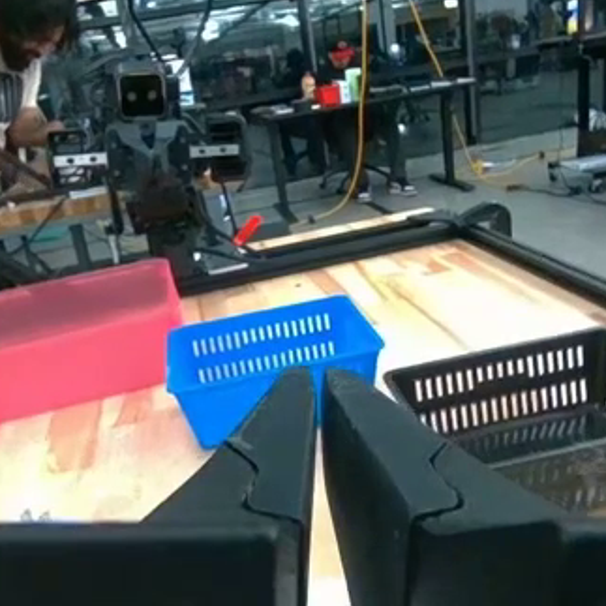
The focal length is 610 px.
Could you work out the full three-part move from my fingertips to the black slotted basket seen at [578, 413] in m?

0.190 right / 0.154 down / 0.246 forward

